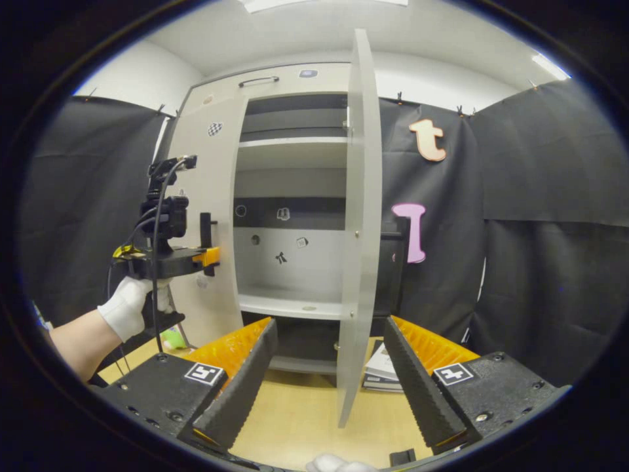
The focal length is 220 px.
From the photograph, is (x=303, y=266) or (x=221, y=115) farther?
(x=303, y=266)

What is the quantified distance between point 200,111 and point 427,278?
36.8 centimetres

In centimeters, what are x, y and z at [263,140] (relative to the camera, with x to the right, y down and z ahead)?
(-3.5, -7.3, 12.6)

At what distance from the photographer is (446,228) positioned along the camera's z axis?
271mm

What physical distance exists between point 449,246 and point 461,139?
203 mm

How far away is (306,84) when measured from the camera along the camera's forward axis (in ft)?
0.386

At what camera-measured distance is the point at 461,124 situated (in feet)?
0.803

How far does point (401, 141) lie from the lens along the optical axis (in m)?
0.274

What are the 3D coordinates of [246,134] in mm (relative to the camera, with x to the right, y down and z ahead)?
(-80, -132, 207)

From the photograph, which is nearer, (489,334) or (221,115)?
(221,115)

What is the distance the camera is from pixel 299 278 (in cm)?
24.0

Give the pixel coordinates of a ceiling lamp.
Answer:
[553,67]

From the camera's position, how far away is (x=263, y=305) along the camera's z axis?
0.160m

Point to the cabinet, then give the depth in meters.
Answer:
(291,197), 0.228 meters

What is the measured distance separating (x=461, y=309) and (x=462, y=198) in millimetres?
214

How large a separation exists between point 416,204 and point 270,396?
33.0cm

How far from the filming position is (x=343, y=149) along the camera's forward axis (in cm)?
13.6

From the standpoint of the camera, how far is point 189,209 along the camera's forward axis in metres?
0.135
